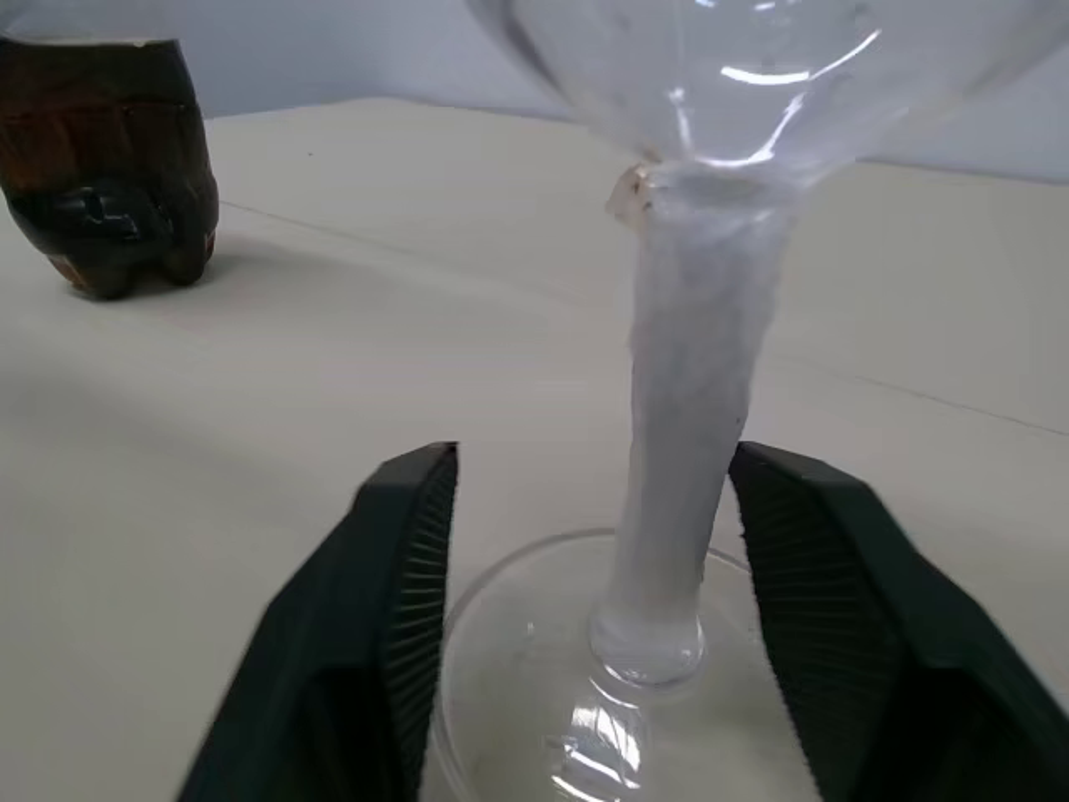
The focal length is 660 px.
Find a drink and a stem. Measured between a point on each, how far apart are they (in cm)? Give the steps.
Drink: at (106, 171), depth ≈ 23.1 cm
Stem: at (714, 233), depth ≈ 6.9 cm
Gap in the image plane ≈ 17.9 cm
Depth gap = 23.1 - 6.9 = 16.2 cm
Distance = sqrt(gap in the image plane^2 + depth gap^2) = sqrt(17.9^2 + 16.2^2) = 24.1 cm
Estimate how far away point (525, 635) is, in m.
0.125
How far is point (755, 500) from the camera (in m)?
0.088
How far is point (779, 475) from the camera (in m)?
0.081
